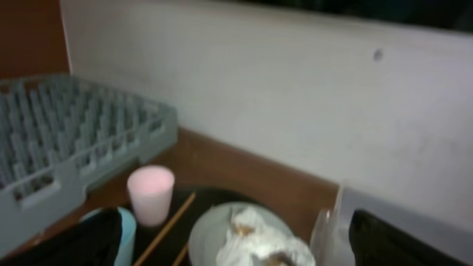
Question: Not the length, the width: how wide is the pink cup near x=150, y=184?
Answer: 6.8 cm

